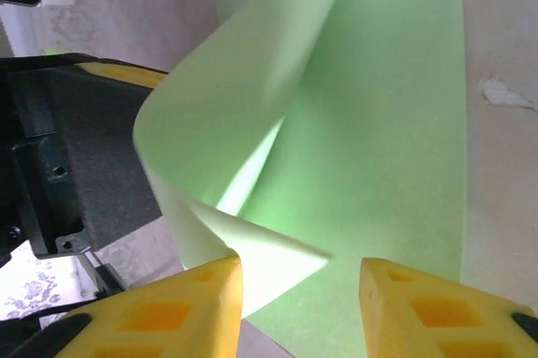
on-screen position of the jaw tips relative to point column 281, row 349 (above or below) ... above
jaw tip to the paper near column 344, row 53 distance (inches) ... 2.4
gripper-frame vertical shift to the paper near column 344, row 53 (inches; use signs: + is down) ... -1.9
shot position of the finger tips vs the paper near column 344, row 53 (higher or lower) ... lower
